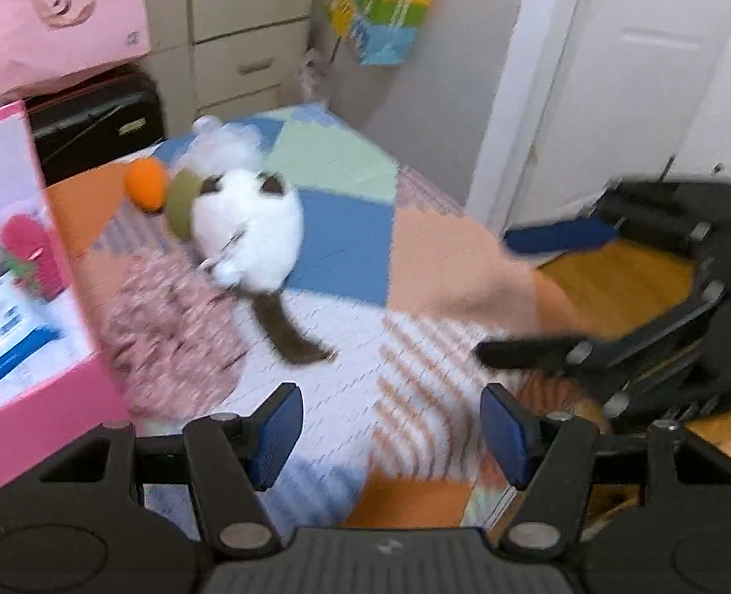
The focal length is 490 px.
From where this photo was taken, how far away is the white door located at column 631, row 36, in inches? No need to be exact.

33 in

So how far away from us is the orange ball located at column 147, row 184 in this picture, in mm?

376 mm

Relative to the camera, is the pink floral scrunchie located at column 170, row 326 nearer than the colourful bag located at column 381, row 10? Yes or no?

Yes

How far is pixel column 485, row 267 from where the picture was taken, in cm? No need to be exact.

39 cm

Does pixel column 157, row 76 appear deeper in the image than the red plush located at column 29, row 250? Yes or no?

Yes

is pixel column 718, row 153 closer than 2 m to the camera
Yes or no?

Yes

